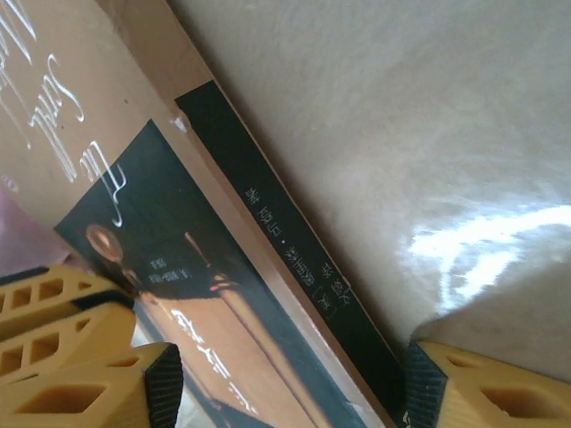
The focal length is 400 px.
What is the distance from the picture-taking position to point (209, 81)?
7.8cm

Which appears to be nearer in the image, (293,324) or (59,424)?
(59,424)

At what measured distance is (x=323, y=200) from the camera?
8.2 centimetres

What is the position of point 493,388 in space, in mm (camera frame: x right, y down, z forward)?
(37, 31, 70)

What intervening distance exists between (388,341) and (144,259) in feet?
0.264

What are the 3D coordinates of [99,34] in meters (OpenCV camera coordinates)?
(-0.035, -0.034, 0.075)

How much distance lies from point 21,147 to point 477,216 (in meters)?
0.145

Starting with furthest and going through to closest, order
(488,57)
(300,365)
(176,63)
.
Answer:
1. (300,365)
2. (176,63)
3. (488,57)

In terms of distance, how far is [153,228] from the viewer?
110 mm

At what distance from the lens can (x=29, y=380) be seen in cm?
7.2

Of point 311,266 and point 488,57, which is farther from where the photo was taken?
point 311,266

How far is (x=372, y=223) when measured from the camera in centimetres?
7.7

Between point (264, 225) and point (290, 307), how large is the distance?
0.020 m

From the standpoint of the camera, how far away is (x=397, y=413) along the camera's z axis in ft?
0.311

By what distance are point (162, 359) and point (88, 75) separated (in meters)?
0.062

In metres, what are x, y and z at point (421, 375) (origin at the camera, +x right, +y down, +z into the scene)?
(0.028, 0.034, 0.082)

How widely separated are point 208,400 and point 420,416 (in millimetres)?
131

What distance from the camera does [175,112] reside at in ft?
0.246

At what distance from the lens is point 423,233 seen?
7.1cm

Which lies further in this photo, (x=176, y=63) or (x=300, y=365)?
(x=300, y=365)

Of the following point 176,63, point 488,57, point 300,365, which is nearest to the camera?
point 488,57

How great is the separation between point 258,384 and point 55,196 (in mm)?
100

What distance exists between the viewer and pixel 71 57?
0.281 feet
